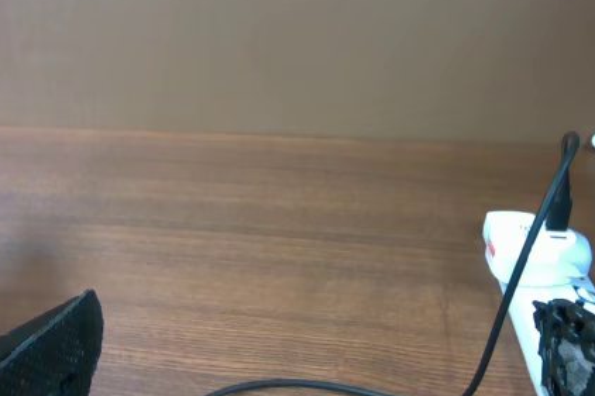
**Forward distance along the gripper's axis, fingertips to the socket at pixel x=550, y=269?
A) 12.7cm
B) 29.8cm
C) 19.5cm
D) 8.3cm**
C)

**sideways move needed to align with the socket at pixel x=550, y=269?
A) 16.4cm to the left
B) 16.4cm to the right**
B)

